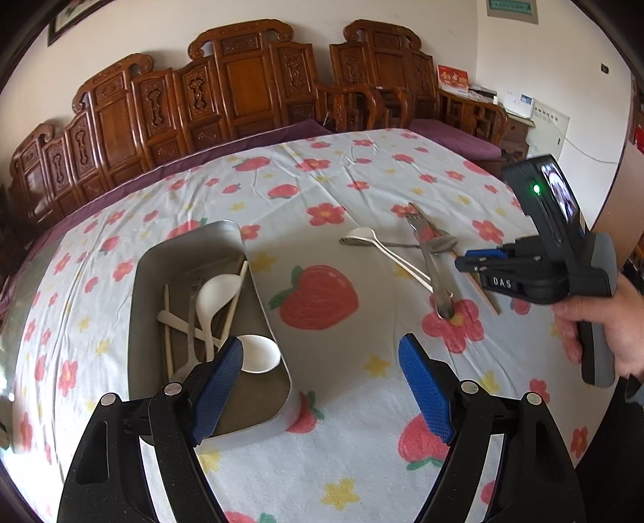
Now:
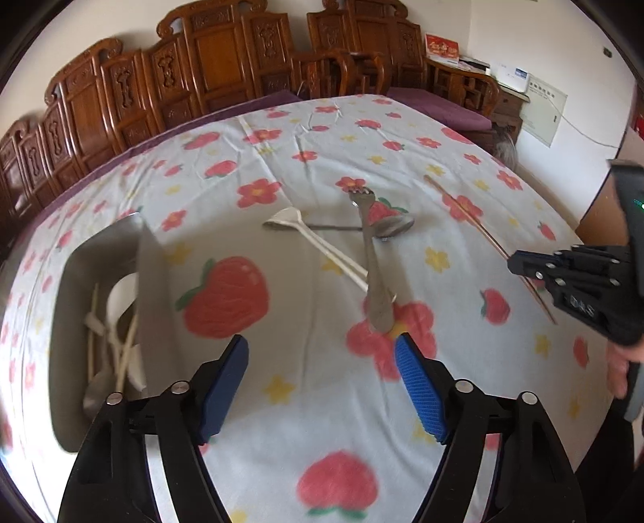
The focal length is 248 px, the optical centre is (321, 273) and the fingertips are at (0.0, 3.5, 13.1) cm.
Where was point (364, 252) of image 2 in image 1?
[425, 263]
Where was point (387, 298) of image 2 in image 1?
[446, 296]
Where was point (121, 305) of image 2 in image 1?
[218, 301]
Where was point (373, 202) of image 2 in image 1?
[424, 225]
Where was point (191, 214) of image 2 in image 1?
[265, 228]
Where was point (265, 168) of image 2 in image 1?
[326, 194]
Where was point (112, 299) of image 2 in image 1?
[206, 296]
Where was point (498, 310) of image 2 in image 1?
[522, 305]
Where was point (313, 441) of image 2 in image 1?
[408, 404]
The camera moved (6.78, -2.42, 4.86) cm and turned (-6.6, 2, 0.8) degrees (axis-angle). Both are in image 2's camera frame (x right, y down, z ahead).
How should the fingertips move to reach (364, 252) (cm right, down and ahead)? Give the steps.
In image 1: (425, 263)
Lens distortion: too large to triangulate
Estimated depth ≈ 21.5 cm
Right of the camera = (x - centre x) · depth / focal length = (364 - 321) · 21.5 / 248 = 3.7 cm
Down from the camera = (y - centre y) · depth / focal length = (252 - 273) · 21.5 / 248 = -1.8 cm
Offset = (right, down, depth) - fingertips = (3.7, -1.8, 21.5) - (0.0, 3.5, 13.1) = (3.7, -5.3, 8.4) cm
Between the fingers? no
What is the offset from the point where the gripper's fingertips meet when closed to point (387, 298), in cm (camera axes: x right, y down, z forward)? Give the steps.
In image 1: (446, 296)
Lens distortion: too large to triangulate
Estimated depth ≈ 17.8 cm
Right of the camera = (x - centre x) · depth / focal length = (387 - 321) · 17.8 / 248 = 4.7 cm
Down from the camera = (y - centre y) · depth / focal length = (298 - 273) · 17.8 / 248 = 1.8 cm
Offset = (right, down, depth) - fingertips = (4.7, 1.8, 17.8) - (0.0, 3.5, 13.1) = (4.7, -1.7, 4.7) cm
Between the fingers? no
